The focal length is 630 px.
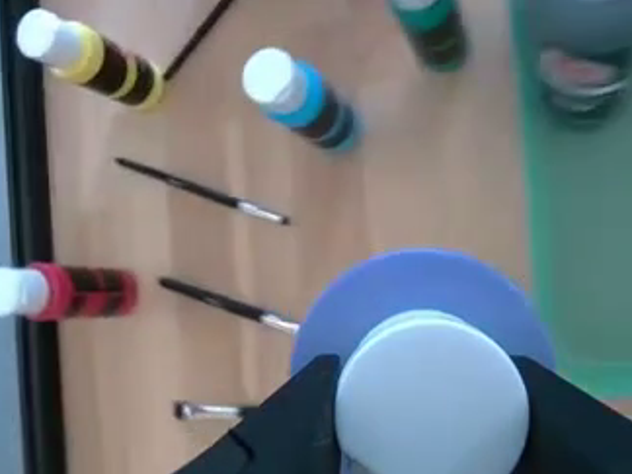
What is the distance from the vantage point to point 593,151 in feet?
1.136

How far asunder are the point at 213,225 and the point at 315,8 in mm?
156

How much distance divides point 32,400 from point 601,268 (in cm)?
38.6

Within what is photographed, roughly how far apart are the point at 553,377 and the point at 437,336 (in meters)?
0.022

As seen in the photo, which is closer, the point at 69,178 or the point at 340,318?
the point at 340,318

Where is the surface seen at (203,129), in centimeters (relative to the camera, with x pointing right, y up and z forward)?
(-7.5, 7.2, 43.8)

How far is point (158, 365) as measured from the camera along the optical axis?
434 millimetres

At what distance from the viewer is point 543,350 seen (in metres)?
0.106

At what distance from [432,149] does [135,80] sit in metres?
0.198

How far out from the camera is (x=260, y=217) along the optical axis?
1.367 feet

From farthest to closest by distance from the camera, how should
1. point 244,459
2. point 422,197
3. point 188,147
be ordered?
point 188,147 → point 422,197 → point 244,459

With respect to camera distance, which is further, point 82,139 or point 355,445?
point 82,139

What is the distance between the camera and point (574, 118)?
327 mm

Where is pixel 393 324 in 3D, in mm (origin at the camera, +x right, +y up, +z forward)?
(11, -13, 89)

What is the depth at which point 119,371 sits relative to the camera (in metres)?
0.444

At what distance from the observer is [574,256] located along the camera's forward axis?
0.345m

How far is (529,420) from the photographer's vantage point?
83 mm

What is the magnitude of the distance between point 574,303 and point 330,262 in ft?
0.482

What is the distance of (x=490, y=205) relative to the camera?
14.35 inches

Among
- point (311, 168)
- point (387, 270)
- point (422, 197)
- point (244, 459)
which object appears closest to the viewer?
point (244, 459)

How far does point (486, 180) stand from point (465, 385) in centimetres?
30.0

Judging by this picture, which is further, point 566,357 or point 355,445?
point 566,357

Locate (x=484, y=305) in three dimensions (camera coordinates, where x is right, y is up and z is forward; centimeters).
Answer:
(2.9, -1.2, 10.6)
